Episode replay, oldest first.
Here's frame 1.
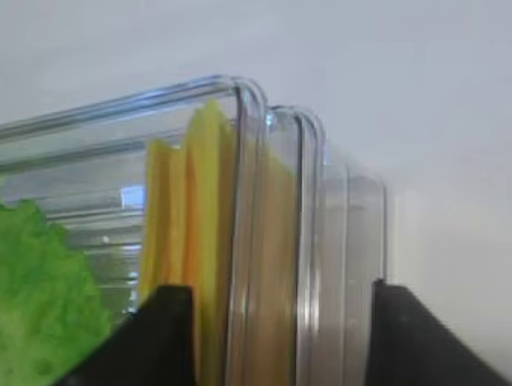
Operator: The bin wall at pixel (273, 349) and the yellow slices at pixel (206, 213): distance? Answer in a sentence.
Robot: The vector from the bin wall at pixel (273, 349) to the yellow slices at pixel (206, 213) has a length of 0.036 meters.
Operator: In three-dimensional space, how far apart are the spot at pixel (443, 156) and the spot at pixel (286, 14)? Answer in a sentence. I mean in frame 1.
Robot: The spot at pixel (443, 156) and the spot at pixel (286, 14) sit about 0.082 meters from each other.
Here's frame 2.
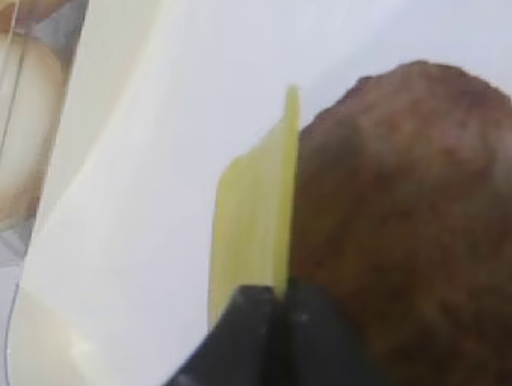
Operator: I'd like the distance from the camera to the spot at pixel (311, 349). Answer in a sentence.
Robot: From the lens, the spot at pixel (311, 349) is about 0.094 meters away.
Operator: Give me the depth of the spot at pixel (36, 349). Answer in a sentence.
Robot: The spot at pixel (36, 349) has a depth from the camera of 0.310 meters.
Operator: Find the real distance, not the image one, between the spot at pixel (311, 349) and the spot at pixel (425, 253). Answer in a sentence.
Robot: The distance from the spot at pixel (311, 349) to the spot at pixel (425, 253) is 0.051 meters.
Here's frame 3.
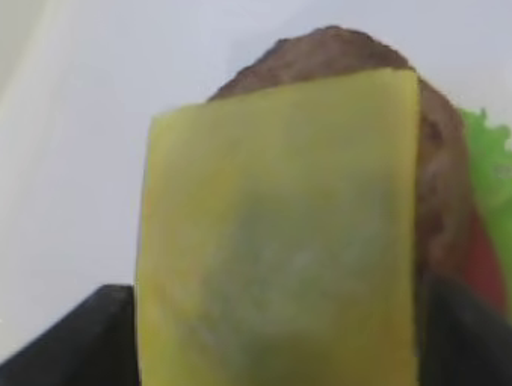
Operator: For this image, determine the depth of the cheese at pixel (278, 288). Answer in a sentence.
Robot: Looking through the camera, the cheese at pixel (278, 288) is about 0.165 meters away.
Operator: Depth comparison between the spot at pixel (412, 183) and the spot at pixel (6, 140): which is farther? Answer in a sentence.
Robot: When the spot at pixel (412, 183) and the spot at pixel (6, 140) are compared by camera distance, the farther is the spot at pixel (6, 140).
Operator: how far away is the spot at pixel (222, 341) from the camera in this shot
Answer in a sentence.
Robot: The camera's distance to the spot at pixel (222, 341) comes out to 0.173 meters.
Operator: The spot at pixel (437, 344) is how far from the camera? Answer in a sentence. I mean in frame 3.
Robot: The spot at pixel (437, 344) appears at a camera distance of 0.111 meters.
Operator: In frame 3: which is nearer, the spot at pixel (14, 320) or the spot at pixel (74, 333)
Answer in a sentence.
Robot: Comparing the spot at pixel (14, 320) with the spot at pixel (74, 333), the nearer to the camera is the spot at pixel (74, 333).
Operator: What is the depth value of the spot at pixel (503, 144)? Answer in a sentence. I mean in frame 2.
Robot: In camera coordinates, the spot at pixel (503, 144) has a depth of 0.129 meters.
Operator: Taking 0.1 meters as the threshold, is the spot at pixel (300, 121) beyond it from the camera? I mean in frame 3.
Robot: yes
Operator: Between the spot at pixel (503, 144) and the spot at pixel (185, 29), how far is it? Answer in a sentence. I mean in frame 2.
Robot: A straight line from the spot at pixel (185, 29) to the spot at pixel (503, 144) would be 0.169 meters long.
